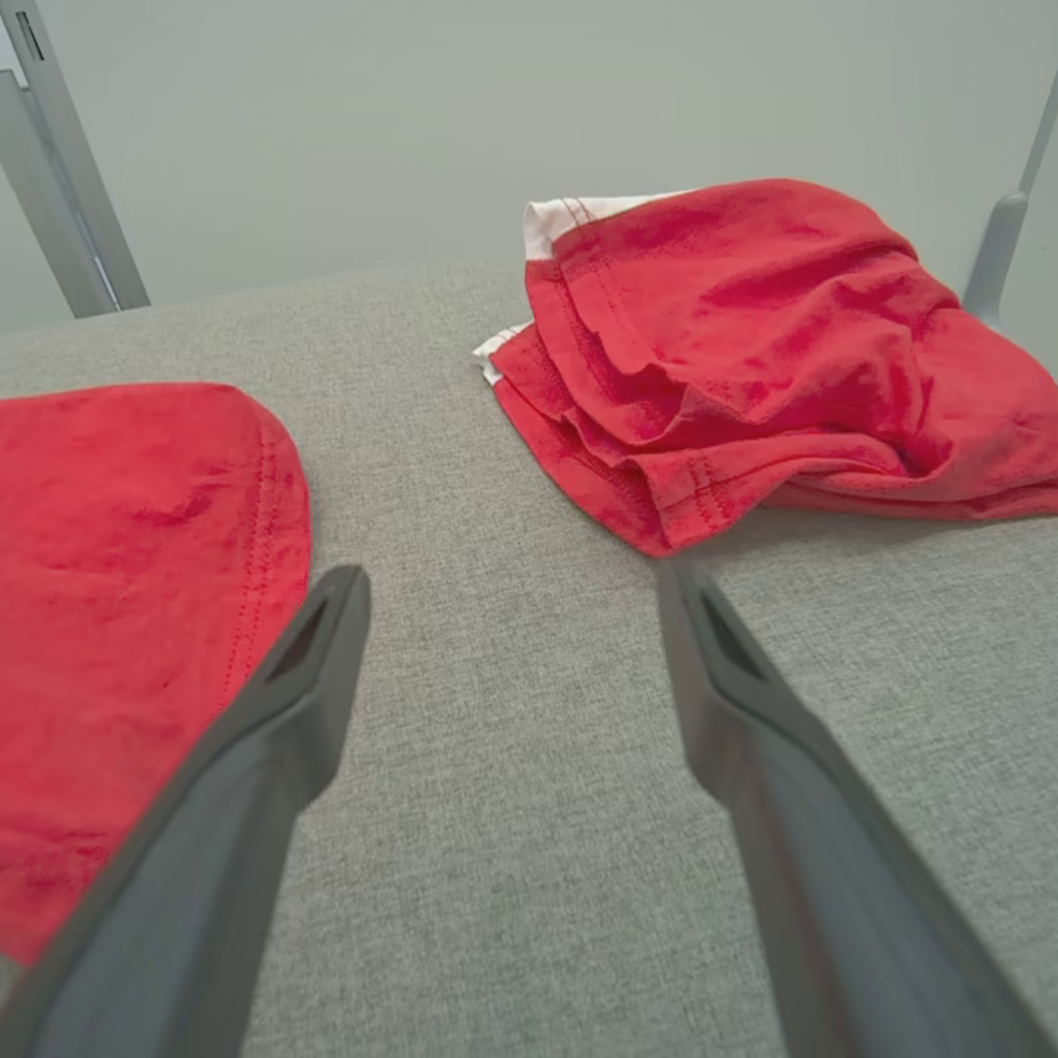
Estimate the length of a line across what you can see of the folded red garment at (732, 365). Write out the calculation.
Actual size ~ 18.6 cm
Opposite edges: (493, 390), (1004, 337)
Size in the image = sqrt((1004 - 493)**2 + (390 - 337)**2) = 514 px
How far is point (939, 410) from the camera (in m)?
0.210
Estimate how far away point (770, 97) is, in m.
0.693
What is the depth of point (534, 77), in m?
0.648
